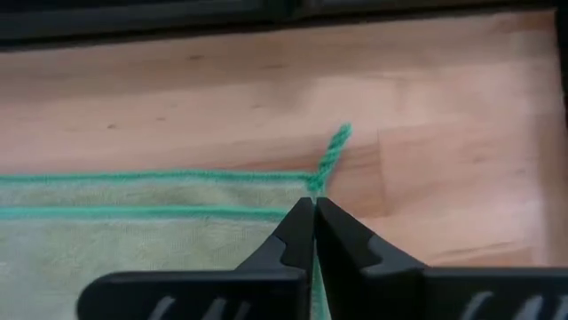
Operator: Depth-wise, the spot at pixel (57, 241) or the spot at pixel (333, 208): which comes first?
Robot: The spot at pixel (333, 208).
Operator: Guess how far the spot at pixel (58, 130) is from the lens. Give it in cm.
Robot: 14.1 cm.
Operator: Distance of the spot at pixel (507, 239) from the lens, in cm?
Robot: 15.2 cm.
Operator: Please report the distance between the lens and the spot at pixel (43, 189). Give it in cm.
Robot: 14.0 cm.
Operator: Estimate the distance between the camera and the spot at pixel (59, 132). Give it in cm.
Robot: 14.1 cm.
Operator: What's the range from the camera to the spot at pixel (74, 287), in cm?
Robot: 14.0 cm.
Operator: Checking: how far is the spot at pixel (59, 132) from the spot at pixel (333, 208), in cm?
Robot: 13.9 cm.
